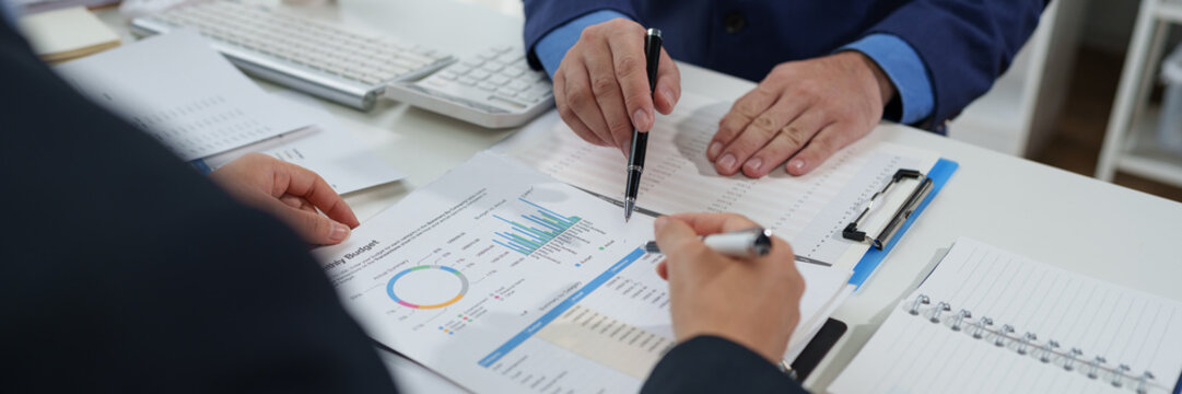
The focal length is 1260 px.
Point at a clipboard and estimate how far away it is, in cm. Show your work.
Location: (899, 217)
Endpoints: (849, 281), (947, 160)
Span in the image = √((947 − 849)² + (281 − 160)²) = 156 px
Physical span ≈ 10.3 cm
Depth = focal length × physical span ÷ span in the image = 1260 × 10.3 ÷ 156 = 83.2 cm
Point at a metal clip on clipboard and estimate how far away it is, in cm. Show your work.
Location: (896, 217)
Endpoints: (856, 241), (927, 176)
Span in the image = √((927 − 856)² + (241 − 176)²) = 96 px
Physical span ≈ 6.2 cm
Depth = focal length × physical span ÷ span in the image = 1260 × 6.2 ÷ 96 = 81.4 cm
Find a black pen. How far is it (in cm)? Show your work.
Location: (636, 132)
Endpoints: (627, 220), (655, 29)
Span in the image = √((655 − 627)² + (220 − 29)²) = 193 px
Physical span ≈ 13.3 cm
Depth = focal length × physical span ÷ span in the image = 1260 × 13.3 ÷ 193 = 86.8 cm
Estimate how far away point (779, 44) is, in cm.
114.9
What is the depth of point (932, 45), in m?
0.999
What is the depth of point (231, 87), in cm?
100.8
